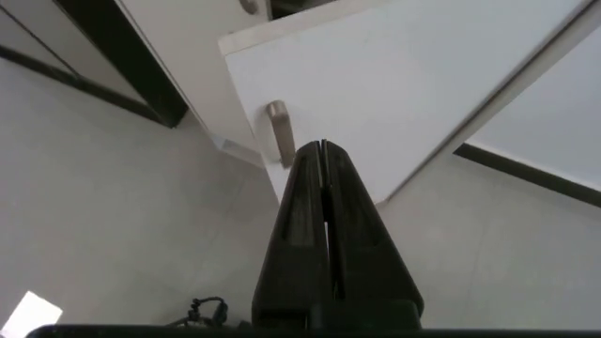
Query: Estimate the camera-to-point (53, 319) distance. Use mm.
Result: 868 mm
